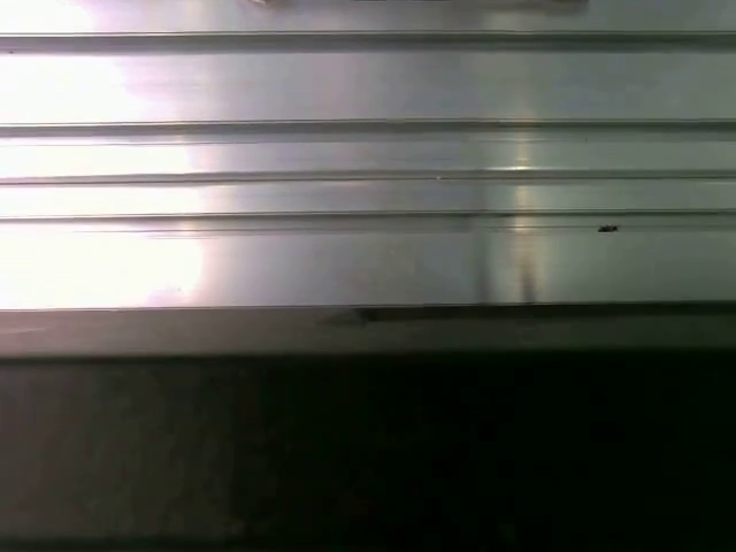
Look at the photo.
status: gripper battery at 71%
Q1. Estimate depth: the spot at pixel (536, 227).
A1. Close to 21 cm.

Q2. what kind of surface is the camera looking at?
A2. it's a shiny, silvery metal surface with long straight grooves in it.

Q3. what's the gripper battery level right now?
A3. it's at 71%

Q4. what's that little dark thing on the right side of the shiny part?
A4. it looks like a small dark speck or mark on the metal.

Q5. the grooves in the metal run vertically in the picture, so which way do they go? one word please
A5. horizontally

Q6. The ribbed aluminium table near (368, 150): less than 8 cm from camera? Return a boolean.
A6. false

